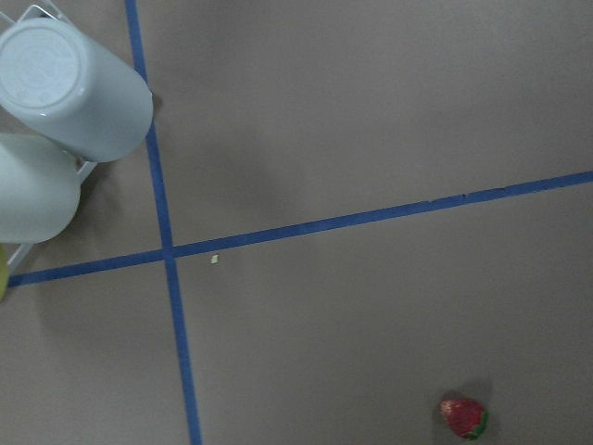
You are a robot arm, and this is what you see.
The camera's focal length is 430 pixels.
A string stretched from pixel <129, 77> to pixel <108, 335> would measure 220 mm.
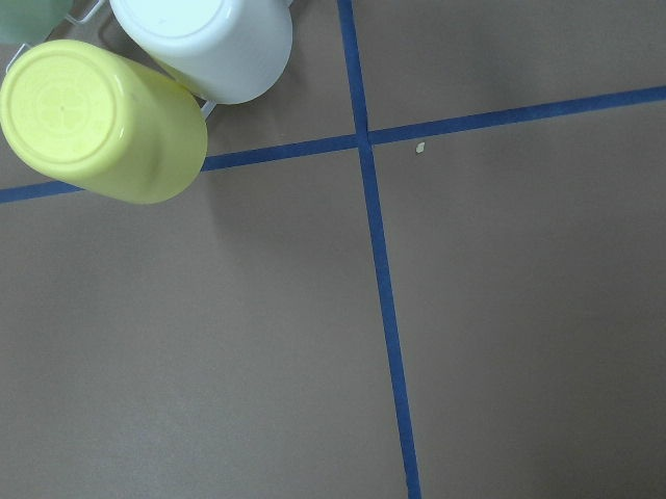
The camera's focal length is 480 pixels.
A string stretched from pixel <4, 110> to pixel <146, 458> would measure 283 mm.
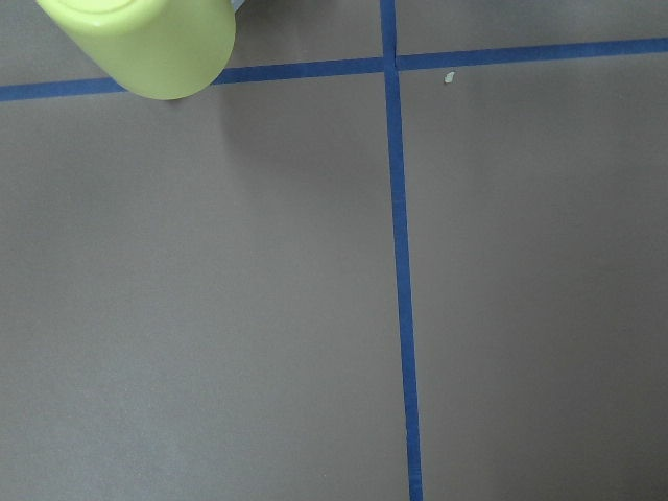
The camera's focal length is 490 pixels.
A string stretched from pixel <84, 95> to pixel <655, 397> would measure 466 mm.
